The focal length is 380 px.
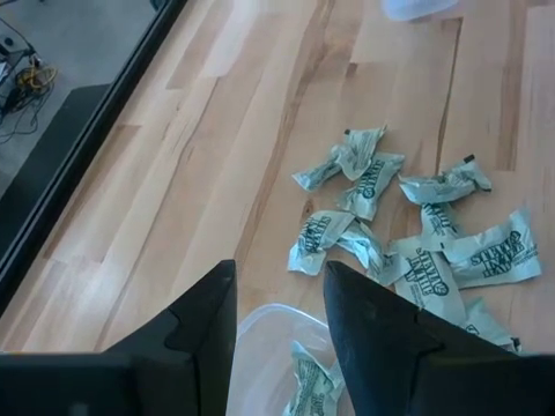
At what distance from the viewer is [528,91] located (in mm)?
271

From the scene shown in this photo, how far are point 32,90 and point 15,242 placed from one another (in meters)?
2.823

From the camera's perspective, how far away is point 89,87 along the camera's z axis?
230.9cm

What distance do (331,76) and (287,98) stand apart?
0.044 metres

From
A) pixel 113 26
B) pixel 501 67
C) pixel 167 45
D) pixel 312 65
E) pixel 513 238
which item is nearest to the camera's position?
pixel 513 238

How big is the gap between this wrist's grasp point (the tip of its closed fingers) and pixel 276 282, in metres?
0.157

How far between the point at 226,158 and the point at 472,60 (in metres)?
0.213

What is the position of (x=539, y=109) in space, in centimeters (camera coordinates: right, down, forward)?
(17.3, -6.6, 26.2)

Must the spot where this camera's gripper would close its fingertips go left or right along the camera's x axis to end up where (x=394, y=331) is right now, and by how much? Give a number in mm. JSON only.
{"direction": "right", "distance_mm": 19}

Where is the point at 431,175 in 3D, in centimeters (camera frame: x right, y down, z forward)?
(10.5, -2.2, 26.5)

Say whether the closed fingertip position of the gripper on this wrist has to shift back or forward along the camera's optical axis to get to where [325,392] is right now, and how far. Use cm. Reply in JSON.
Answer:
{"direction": "forward", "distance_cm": 9.7}

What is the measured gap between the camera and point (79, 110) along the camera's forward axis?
7.218ft

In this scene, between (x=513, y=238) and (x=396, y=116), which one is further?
(x=396, y=116)

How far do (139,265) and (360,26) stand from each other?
30.5 centimetres

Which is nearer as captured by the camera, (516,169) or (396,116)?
(516,169)

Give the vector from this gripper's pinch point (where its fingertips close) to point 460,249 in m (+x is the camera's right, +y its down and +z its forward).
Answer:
(0.102, 0.003, 0.109)

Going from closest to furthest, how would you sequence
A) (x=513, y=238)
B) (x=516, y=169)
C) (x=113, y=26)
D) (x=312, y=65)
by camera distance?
(x=513, y=238), (x=516, y=169), (x=312, y=65), (x=113, y=26)

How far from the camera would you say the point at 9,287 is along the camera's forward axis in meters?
0.347

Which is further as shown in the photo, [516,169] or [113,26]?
[113,26]

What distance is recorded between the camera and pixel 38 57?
9.166 ft

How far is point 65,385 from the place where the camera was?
0.033 m

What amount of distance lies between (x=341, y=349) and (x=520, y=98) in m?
0.259

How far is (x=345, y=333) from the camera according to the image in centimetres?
9.0

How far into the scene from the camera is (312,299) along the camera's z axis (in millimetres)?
248

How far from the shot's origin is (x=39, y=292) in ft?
1.114

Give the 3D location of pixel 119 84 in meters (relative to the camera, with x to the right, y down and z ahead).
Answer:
(-0.194, -0.151, 0.446)

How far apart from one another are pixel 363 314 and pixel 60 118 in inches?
103.53
